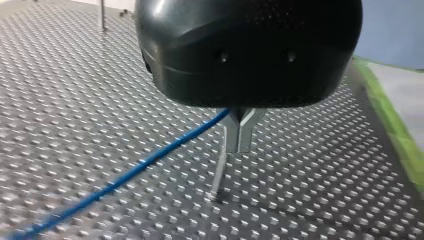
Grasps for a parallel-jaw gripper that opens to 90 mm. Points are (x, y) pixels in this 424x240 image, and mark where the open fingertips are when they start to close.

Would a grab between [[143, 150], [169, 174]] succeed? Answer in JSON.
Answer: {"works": true}

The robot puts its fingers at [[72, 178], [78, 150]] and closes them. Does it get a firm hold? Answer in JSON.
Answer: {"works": false, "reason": "misses"}

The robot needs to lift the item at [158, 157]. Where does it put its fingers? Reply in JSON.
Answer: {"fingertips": [[140, 158], [160, 172]]}

